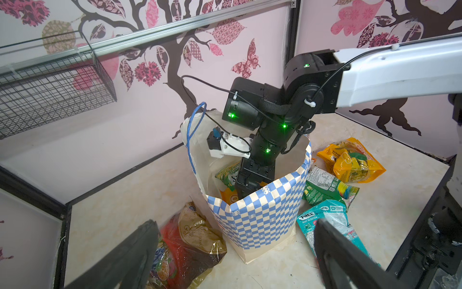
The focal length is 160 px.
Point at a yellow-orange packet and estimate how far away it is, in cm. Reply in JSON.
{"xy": [349, 160], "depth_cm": 48.4}
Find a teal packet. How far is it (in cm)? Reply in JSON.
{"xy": [331, 210], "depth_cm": 43.6}
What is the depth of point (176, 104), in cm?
69.3
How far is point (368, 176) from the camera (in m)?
0.491
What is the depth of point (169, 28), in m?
0.527
